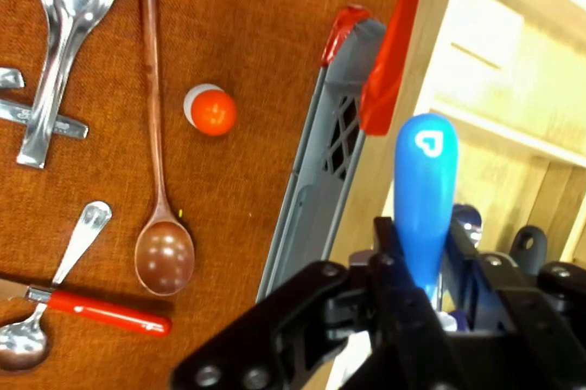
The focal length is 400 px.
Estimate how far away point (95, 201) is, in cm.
29.7
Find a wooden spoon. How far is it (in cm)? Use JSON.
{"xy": [164, 257], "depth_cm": 31.5}
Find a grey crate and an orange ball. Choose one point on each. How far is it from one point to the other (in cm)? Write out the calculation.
Grey crate: pixel (325, 173), depth ≈ 31.3 cm
Orange ball: pixel (214, 111), depth ≈ 26.7 cm
Offset across the image ≈ 8.2 cm
Depth offset = 31.3 - 26.7 = 4.6 cm
Total distance = √(offset across the image² + depth offset²) = √(8.2² + 4.6²) = 9.4 cm
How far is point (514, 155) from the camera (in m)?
0.285
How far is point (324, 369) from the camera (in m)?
0.228
